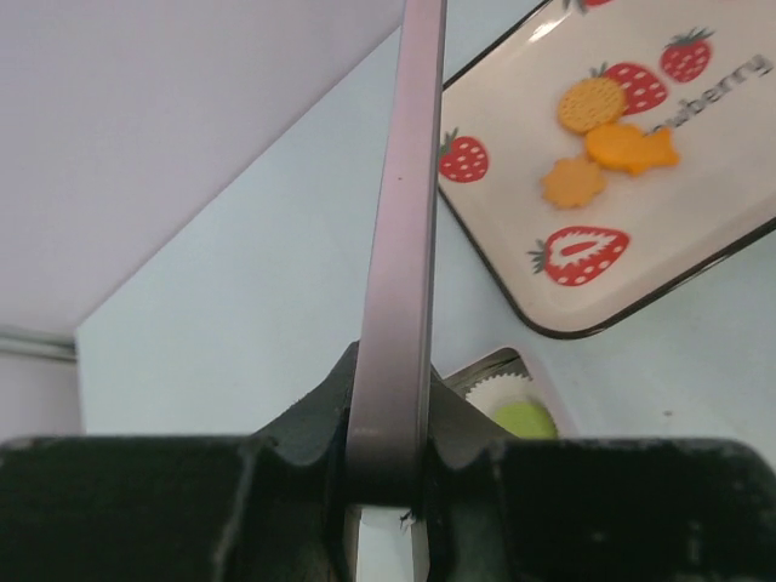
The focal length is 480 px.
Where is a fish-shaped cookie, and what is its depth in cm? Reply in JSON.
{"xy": [631, 148], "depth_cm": 33.2}
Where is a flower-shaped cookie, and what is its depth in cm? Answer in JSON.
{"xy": [572, 182], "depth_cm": 34.7}
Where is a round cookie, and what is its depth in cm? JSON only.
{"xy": [591, 106], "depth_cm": 35.9}
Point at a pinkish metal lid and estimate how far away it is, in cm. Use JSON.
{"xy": [406, 218], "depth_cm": 9.6}
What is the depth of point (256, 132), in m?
0.539
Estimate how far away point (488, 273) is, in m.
0.380
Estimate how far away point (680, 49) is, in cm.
34.7
